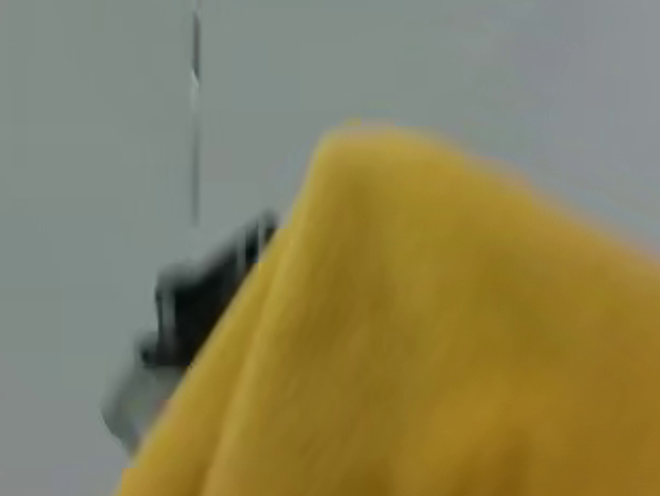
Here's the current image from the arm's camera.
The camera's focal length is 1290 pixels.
> distance from camera to the point at (317, 114) (centimetres)? Format: JSON
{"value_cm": 84.2}
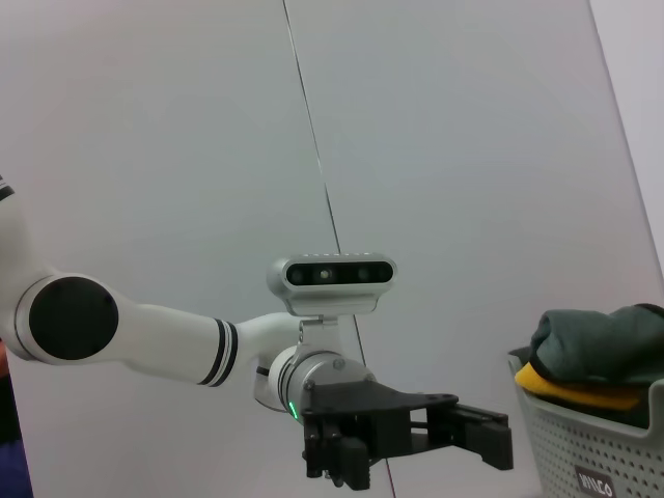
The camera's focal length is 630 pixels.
> distance from camera to the box at pixel (602, 458) (centimetres)? Format: JSON
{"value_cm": 45.2}
